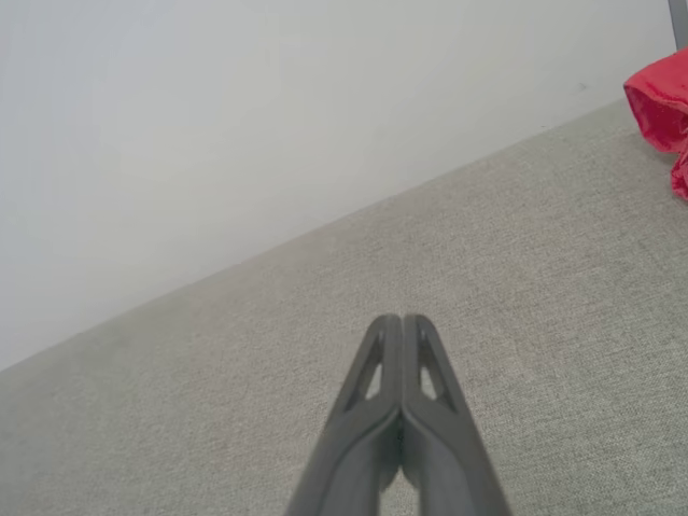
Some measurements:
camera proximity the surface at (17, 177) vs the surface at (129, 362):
the surface at (129, 362)
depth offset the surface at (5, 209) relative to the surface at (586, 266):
332 mm
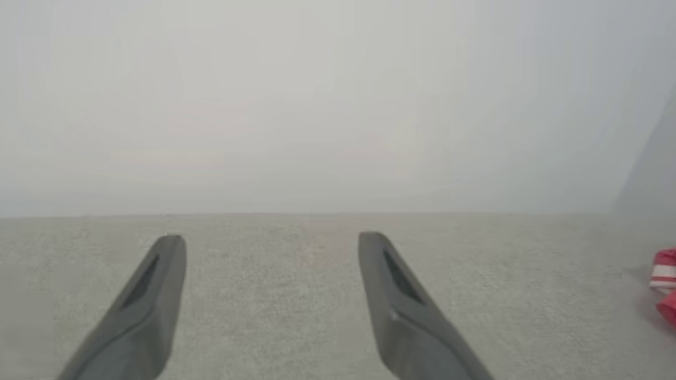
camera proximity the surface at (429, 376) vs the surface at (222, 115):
the surface at (429, 376)
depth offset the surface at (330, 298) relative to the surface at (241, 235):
-55 mm
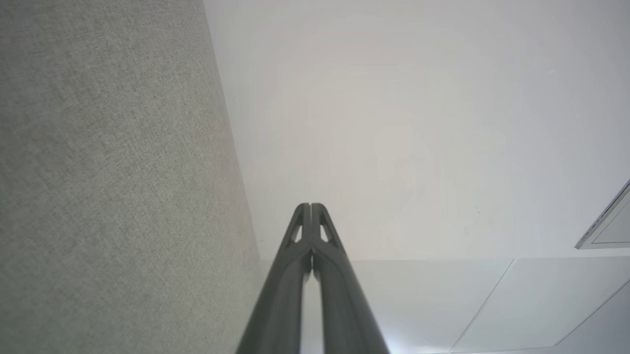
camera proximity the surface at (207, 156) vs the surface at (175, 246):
the surface at (175, 246)
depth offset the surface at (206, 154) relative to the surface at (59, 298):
151 mm
